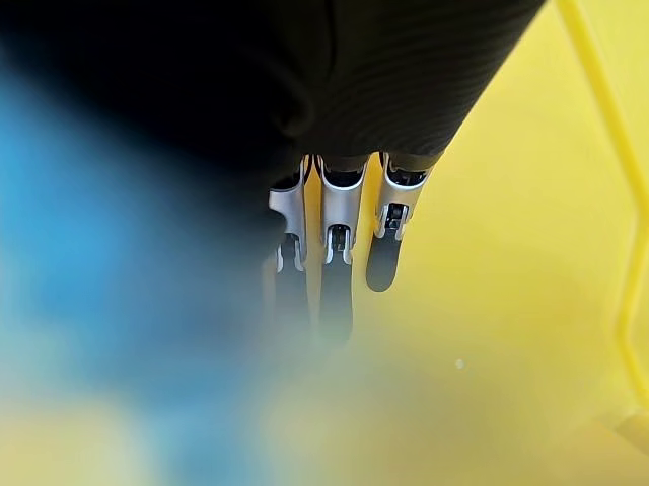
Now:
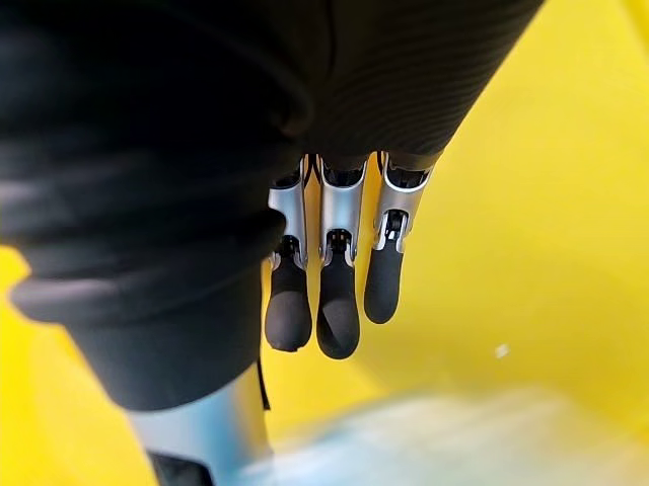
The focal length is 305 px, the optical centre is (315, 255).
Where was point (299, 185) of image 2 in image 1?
on the gripper
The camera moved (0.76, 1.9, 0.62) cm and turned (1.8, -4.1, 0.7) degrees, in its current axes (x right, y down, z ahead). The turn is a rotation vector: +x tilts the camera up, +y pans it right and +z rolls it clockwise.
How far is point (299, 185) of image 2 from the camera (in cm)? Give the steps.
In image 1: it moves with the camera, so can't triangulate
Estimated depth ≈ 10.3 cm
